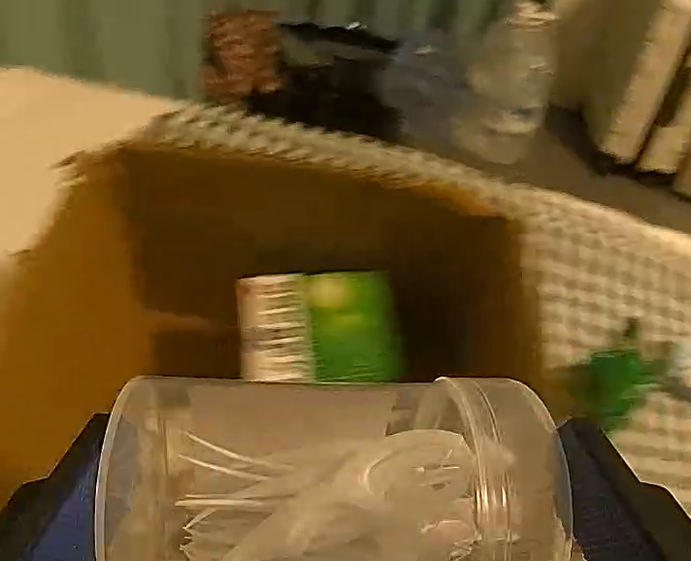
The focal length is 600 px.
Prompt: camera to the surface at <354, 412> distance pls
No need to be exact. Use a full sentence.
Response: The camera is separated from the surface at <354, 412> by 4 inches.

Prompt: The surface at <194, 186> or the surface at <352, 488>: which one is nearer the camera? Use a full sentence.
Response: Comparing the surface at <194, 186> with the surface at <352, 488>, the nearer to the camera is the surface at <352, 488>.

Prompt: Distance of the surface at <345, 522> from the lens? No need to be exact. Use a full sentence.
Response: The surface at <345, 522> is at a depth of 4 inches.

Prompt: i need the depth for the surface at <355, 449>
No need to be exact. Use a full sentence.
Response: The distance from the camera to the surface at <355, 449> is 4 inches.

